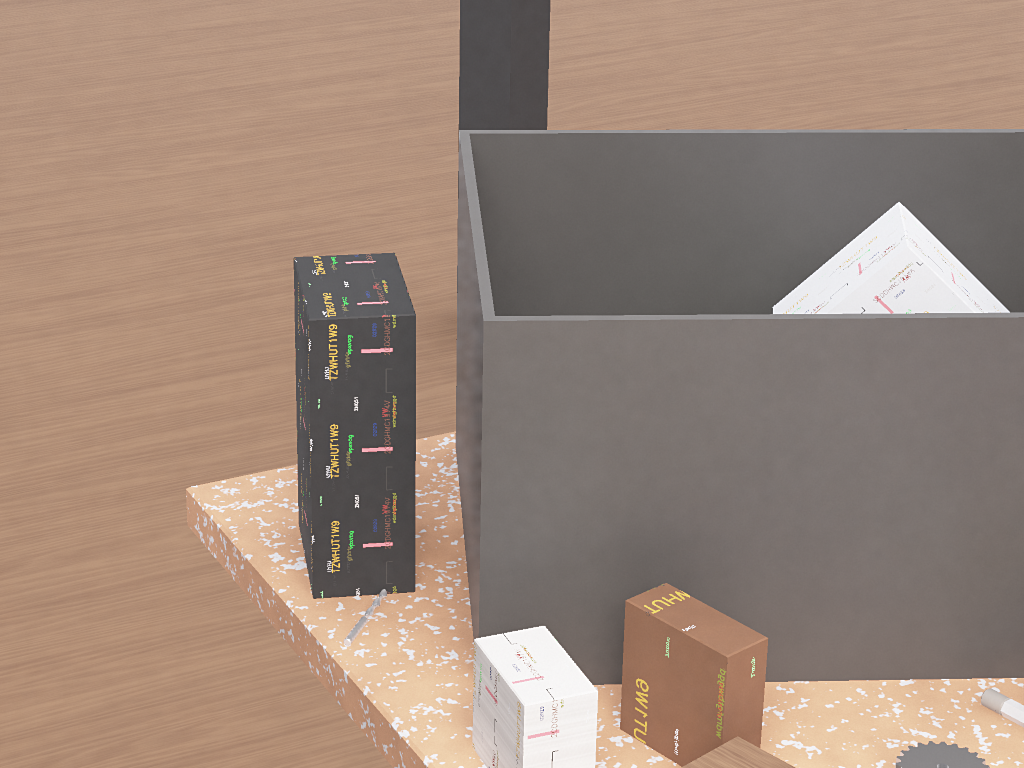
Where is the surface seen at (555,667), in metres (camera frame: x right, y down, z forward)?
(0.022, 0.144, 1.272)

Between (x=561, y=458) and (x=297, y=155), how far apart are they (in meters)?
3.05

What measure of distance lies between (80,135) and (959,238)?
2.99 meters

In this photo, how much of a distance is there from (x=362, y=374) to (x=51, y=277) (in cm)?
246.9

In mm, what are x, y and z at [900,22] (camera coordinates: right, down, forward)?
(794, -739, 5114)

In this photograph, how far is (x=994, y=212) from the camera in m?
1.60

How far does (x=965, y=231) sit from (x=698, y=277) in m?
0.17

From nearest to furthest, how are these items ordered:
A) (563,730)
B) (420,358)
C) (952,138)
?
(563,730) < (952,138) < (420,358)

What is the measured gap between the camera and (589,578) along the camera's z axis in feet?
4.45

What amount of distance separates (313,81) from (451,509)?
3200 millimetres

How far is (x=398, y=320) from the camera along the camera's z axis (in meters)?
1.40

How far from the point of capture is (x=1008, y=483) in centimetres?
134.8

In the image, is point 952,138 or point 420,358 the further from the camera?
point 420,358

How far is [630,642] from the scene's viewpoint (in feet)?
4.32

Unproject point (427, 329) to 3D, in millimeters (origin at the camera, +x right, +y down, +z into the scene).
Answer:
(-123, -79, 3644)

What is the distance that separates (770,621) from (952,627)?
102 millimetres

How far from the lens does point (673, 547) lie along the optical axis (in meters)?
1.35

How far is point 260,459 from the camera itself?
10.665ft

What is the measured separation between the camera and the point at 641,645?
1.31 meters

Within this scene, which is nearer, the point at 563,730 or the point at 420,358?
the point at 563,730

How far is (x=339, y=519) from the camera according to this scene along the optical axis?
1446 millimetres

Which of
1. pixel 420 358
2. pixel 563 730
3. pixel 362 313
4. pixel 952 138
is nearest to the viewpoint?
pixel 563 730
